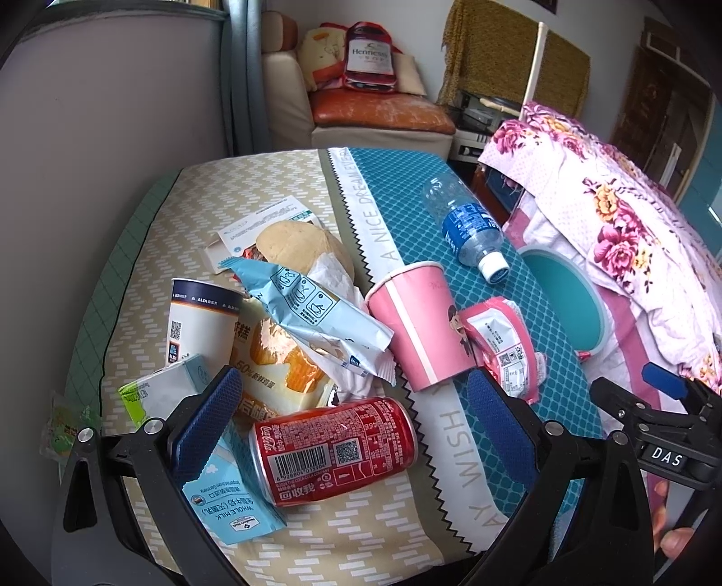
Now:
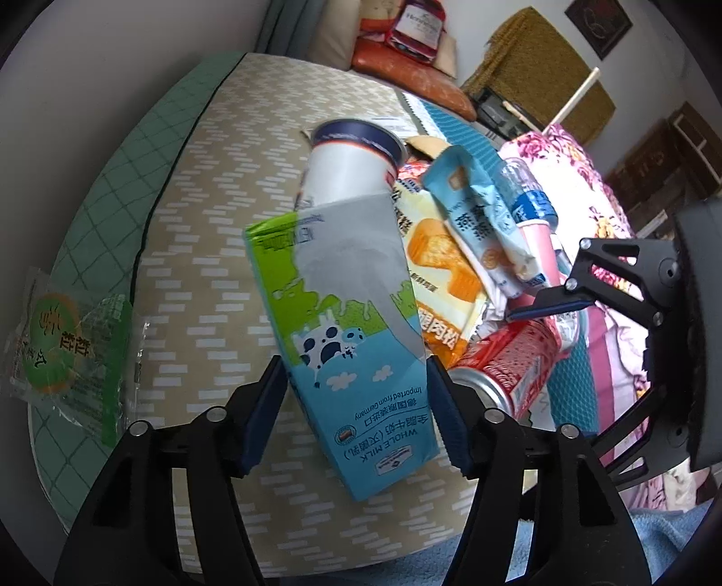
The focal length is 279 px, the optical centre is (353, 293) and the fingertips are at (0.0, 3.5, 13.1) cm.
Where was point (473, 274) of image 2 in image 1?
[310, 363]
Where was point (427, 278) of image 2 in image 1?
[267, 376]
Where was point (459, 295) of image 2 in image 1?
[295, 387]
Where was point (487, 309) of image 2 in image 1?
[336, 393]
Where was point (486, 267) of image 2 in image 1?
[320, 354]
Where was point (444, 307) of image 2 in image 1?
[280, 402]
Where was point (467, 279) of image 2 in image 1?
[304, 369]
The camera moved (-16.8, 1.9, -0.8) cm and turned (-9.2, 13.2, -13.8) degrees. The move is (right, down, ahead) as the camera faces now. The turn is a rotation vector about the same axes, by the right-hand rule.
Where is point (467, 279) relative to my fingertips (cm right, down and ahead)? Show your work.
Match in image 1: (304, 369)
Lens distortion: small
Corrected for the turn = (304, 369) rotated by (9.2, -13.2, 13.8) degrees = (224, 304)
Disparity in x = 224 - 467 = -243 px
Pixels from centre = 224 - 353 = -129 px
Depth = (focal length * move right - pixels from centre * move ahead) / disparity = (279 * (-16.8) - (-129) * (-0.8)) / (-243) = (-4687.2 - 103.2) / (-243) = -4790.4 / (-243) = 19.7 cm
Right of the camera ≈ 8.6 cm
Down from the camera ≈ -1.1 cm
From the fingertips = (right, down, depth) - fingertips = (8.6, -1.1, 19.7) - (0.0, 3.5, 13.1) = (8.6, -4.6, 6.6) cm
Would the fingertips close on that exact spot? no
